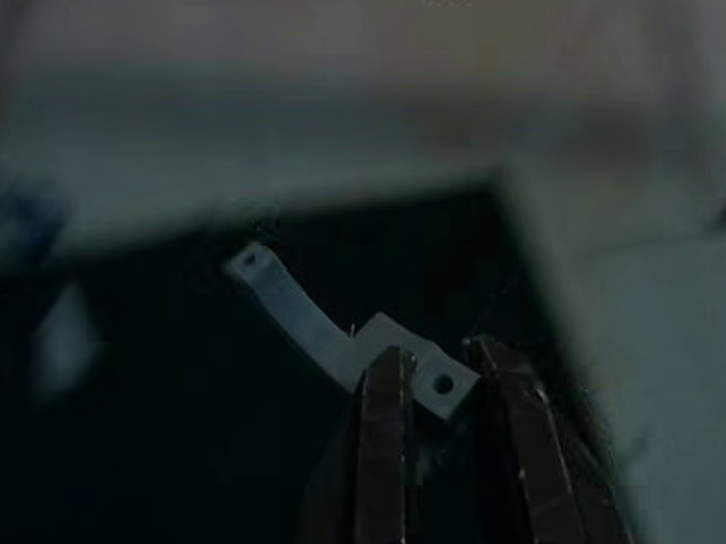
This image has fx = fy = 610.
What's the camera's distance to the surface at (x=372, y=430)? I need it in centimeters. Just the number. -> 8.3
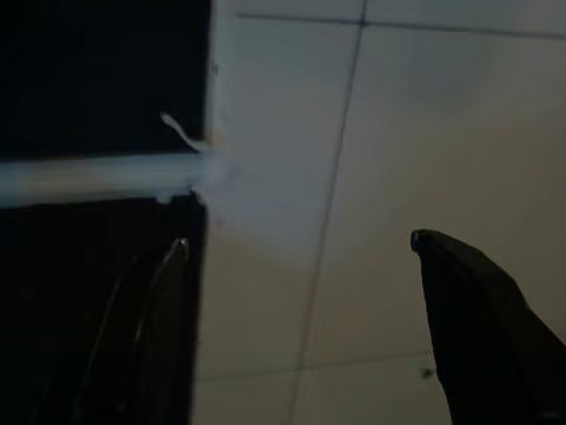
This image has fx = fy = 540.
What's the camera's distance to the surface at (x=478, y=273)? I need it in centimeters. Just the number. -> 9.0
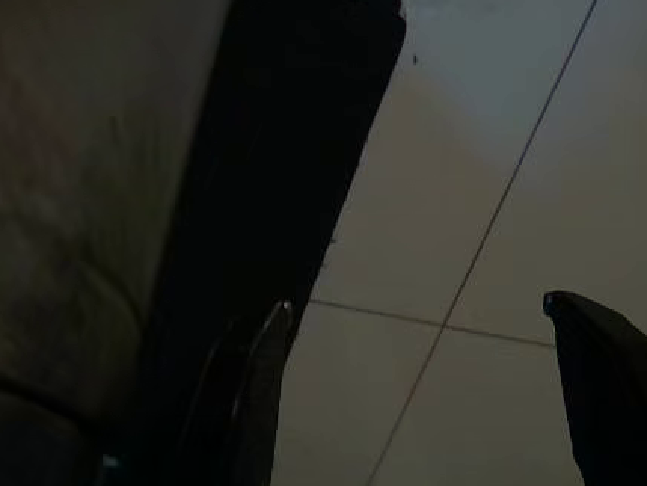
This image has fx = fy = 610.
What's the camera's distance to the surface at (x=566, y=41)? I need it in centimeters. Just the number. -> 61.4
